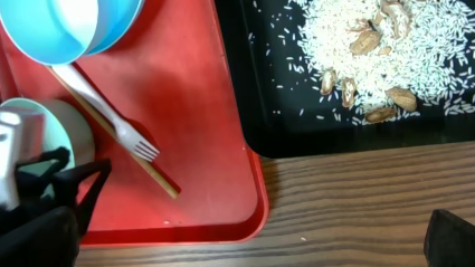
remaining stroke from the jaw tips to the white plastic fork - 259 mm.
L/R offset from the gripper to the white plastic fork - Left: 129 mm.
